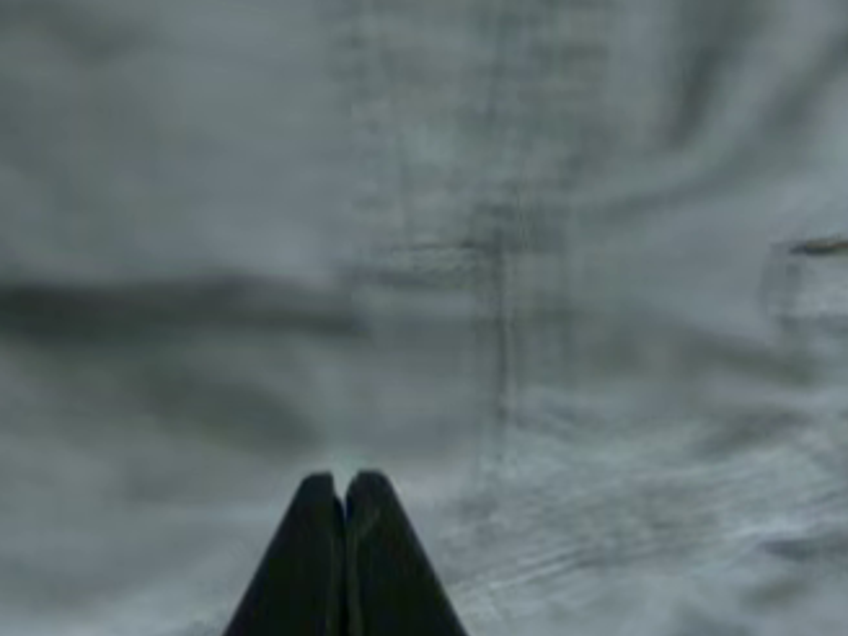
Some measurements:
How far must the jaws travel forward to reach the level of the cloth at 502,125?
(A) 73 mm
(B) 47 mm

B

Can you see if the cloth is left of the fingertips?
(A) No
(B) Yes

A

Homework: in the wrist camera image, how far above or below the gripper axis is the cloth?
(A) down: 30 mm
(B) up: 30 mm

B

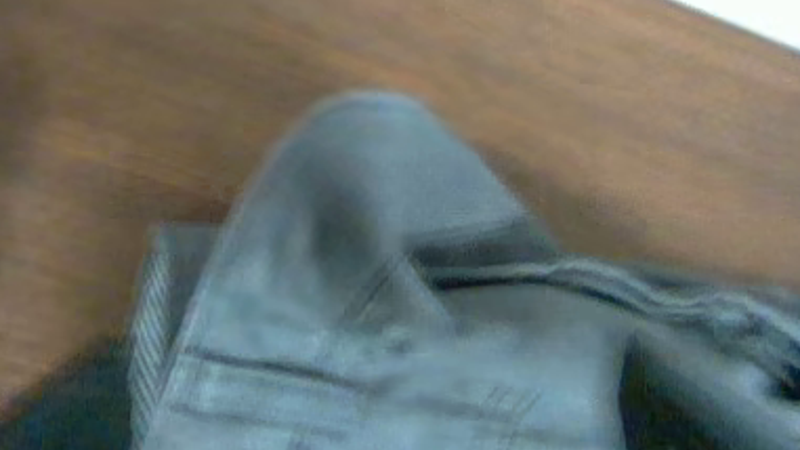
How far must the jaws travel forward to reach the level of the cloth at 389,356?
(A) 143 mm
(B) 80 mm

B

